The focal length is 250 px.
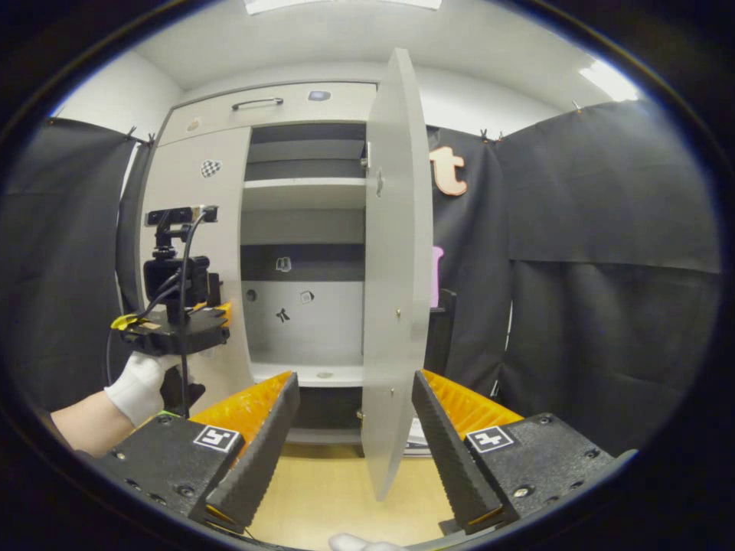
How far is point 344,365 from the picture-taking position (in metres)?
0.67

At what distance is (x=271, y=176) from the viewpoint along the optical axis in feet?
2.26

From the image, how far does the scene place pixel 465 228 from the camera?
88.6 cm

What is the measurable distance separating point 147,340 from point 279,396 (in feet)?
0.61

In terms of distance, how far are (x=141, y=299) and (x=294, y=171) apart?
23.08 inches

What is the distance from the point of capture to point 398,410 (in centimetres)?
20.3

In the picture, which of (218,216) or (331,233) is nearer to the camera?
(218,216)

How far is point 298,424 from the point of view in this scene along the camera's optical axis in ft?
2.05

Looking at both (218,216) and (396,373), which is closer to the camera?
(396,373)

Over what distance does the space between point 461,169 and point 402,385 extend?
98.2 centimetres

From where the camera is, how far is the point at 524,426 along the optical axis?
65mm

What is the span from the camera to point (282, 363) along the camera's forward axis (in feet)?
2.22

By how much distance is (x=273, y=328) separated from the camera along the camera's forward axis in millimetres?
823

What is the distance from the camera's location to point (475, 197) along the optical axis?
0.87 meters

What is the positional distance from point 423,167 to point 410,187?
1.9cm

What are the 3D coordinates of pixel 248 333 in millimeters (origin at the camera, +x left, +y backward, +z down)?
(426, -814, 229)

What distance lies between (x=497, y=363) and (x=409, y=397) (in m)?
1.03

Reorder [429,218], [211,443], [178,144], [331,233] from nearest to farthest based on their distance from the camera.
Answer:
[211,443] → [429,218] → [178,144] → [331,233]

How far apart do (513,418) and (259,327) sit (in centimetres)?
87.4

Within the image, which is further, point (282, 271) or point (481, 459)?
point (282, 271)

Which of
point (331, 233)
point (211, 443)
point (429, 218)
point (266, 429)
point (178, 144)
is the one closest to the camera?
point (211, 443)

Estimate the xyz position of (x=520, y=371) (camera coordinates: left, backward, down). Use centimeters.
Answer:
(-70.4, -91.0, 46.2)

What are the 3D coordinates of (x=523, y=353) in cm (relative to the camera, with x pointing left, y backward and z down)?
(-68.7, -89.5, 35.9)
